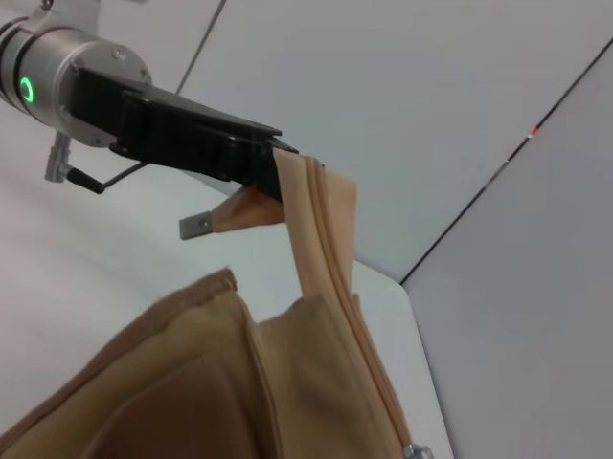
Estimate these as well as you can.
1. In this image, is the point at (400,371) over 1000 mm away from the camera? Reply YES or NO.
NO
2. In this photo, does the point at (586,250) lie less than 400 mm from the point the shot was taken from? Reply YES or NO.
NO
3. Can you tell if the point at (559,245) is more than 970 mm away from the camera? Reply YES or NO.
NO
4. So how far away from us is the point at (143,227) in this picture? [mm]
608 mm
